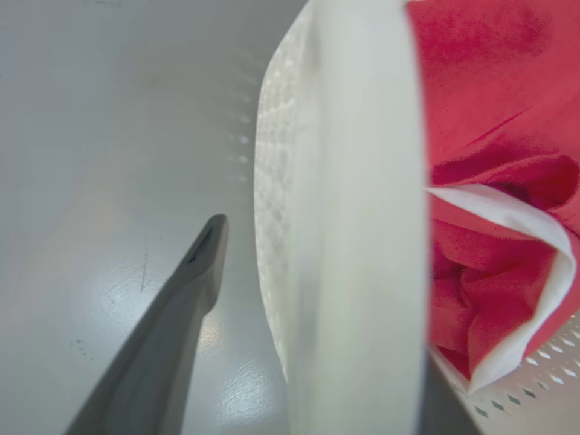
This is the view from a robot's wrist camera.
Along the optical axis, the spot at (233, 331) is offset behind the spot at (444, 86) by 3in.
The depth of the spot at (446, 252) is 6in.
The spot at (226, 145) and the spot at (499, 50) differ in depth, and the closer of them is the spot at (499, 50).
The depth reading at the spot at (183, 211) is 7in.
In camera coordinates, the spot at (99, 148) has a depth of 6in.
